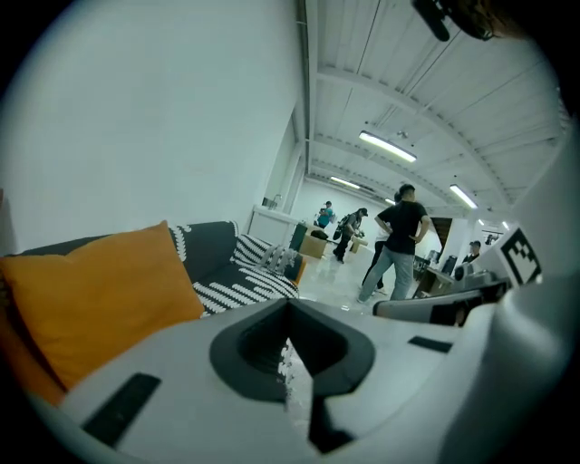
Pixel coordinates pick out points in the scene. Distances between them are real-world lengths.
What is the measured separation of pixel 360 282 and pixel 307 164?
3.714 meters

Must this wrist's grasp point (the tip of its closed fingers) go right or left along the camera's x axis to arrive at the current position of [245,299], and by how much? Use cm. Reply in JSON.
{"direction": "left", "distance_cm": 22.6}

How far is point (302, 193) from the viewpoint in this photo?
4.416 metres

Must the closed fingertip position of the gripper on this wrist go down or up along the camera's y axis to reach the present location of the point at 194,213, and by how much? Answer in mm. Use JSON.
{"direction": "up", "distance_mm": 155}

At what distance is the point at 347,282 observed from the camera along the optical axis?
2.182 m

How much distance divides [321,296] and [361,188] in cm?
409.3

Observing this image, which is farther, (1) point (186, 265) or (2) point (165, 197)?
(1) point (186, 265)

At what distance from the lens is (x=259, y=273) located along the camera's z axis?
0.919 m

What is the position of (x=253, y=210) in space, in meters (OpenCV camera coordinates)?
(-0.387, -0.235, 1.445)

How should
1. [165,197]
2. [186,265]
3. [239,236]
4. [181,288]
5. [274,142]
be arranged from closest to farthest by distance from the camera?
[181,288], [165,197], [186,265], [239,236], [274,142]

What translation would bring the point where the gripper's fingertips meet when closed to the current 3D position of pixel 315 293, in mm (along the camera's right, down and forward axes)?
(330, 714, 1506)

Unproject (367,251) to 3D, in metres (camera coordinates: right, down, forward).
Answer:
(1.970, 0.483, 3.134)

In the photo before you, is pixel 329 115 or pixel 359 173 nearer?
pixel 329 115

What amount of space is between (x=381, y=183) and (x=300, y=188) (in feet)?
9.626

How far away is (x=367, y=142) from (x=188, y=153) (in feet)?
11.274

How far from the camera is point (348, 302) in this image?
156.0 centimetres

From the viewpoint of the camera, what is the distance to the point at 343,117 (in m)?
2.014

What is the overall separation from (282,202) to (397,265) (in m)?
2.604

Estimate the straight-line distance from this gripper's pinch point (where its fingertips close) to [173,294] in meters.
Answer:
0.452

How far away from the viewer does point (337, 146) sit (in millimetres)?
2902

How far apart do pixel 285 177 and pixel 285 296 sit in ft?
9.474

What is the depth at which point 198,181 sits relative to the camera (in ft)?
1.959

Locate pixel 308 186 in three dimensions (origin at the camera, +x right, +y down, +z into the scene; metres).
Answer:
(0.652, -1.537, 4.380)

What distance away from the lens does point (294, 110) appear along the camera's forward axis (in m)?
1.853

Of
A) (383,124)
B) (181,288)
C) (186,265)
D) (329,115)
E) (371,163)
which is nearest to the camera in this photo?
(181,288)

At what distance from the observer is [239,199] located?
109.6cm

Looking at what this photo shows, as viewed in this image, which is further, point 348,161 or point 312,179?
point 312,179
